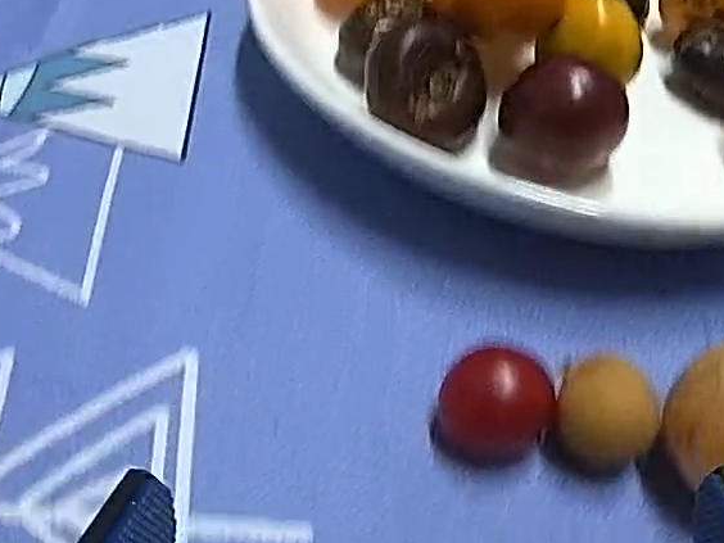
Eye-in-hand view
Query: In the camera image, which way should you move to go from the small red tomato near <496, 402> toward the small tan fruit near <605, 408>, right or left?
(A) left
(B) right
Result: (B)
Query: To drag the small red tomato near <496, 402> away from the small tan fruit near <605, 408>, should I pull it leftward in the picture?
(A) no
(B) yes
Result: (B)
